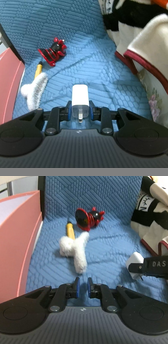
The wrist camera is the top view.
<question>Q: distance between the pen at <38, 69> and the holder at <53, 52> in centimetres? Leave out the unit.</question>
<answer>7.7</answer>
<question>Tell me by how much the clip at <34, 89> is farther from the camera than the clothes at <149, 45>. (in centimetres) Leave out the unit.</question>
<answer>10.7</answer>
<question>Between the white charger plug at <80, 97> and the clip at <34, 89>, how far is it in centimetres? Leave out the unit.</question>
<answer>14.5</answer>
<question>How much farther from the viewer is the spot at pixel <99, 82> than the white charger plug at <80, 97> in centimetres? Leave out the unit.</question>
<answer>8.4</answer>
